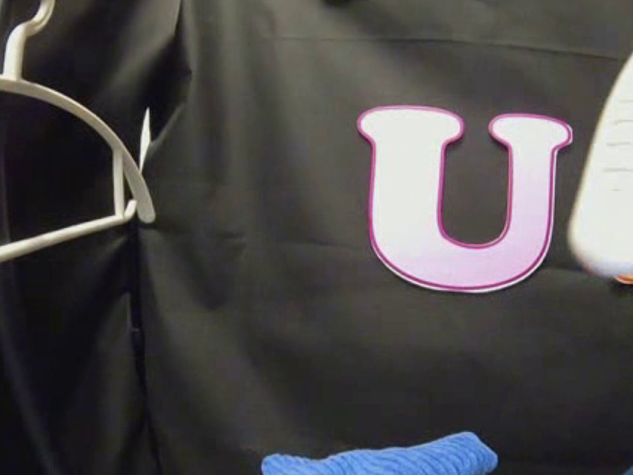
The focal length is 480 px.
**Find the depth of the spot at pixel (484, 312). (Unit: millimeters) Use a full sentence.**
In this image, the depth of the spot at pixel (484, 312) is roughly 639 millimeters.

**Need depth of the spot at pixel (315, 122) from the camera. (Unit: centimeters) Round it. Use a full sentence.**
The camera is separated from the spot at pixel (315, 122) by 70 centimeters.

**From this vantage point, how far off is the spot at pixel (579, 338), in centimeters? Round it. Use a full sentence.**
The camera is separated from the spot at pixel (579, 338) by 60 centimeters.

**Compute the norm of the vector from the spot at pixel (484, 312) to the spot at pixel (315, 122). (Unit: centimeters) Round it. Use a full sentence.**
Measured in 3D, the distance from the spot at pixel (484, 312) to the spot at pixel (315, 122) is 41 centimeters.

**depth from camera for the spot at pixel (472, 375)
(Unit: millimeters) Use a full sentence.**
The spot at pixel (472, 375) has a depth from the camera of 640 millimeters.

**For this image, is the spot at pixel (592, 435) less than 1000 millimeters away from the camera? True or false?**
True.

